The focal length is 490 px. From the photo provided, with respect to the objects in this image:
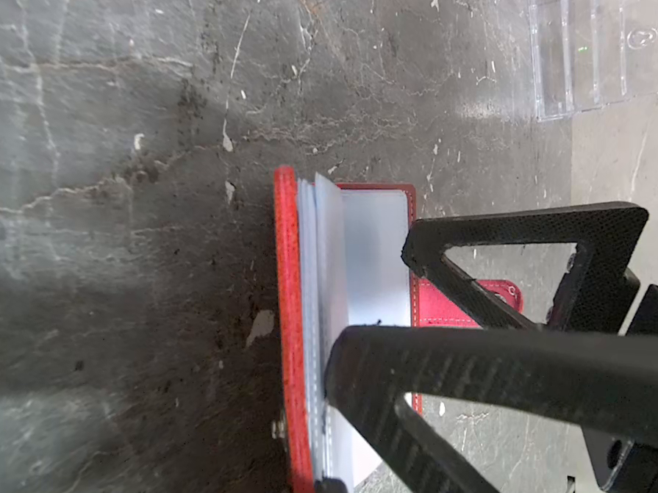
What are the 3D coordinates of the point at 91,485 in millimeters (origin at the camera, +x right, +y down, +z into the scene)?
(-50, 46, 101)

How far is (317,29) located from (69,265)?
114 millimetres

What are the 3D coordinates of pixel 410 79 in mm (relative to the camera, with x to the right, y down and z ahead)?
(38, -74, 234)

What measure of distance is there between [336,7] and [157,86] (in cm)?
9.1

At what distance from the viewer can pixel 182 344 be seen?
0.398 feet

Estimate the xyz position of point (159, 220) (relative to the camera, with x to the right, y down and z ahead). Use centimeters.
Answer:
(-4.1, -0.6, 11.5)

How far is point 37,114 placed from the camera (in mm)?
92

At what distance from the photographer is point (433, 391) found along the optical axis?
8.9cm

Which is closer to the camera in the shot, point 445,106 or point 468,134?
point 445,106

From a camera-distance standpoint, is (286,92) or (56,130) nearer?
(56,130)

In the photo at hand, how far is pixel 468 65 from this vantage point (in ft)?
1.010

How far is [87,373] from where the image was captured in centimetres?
10.0

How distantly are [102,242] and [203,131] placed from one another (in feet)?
0.129

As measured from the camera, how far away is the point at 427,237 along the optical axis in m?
0.182

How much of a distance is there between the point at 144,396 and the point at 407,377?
61 mm

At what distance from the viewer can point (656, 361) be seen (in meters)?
0.075

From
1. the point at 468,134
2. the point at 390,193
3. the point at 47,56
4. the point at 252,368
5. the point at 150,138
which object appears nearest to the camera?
the point at 47,56

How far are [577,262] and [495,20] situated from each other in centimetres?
24.6

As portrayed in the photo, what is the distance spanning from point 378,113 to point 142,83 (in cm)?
11.7

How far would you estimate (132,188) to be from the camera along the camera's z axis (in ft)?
0.358

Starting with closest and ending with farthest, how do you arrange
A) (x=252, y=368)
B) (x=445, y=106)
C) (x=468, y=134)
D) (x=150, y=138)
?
(x=150, y=138), (x=252, y=368), (x=445, y=106), (x=468, y=134)

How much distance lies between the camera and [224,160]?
133 millimetres

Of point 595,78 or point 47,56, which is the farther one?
point 595,78
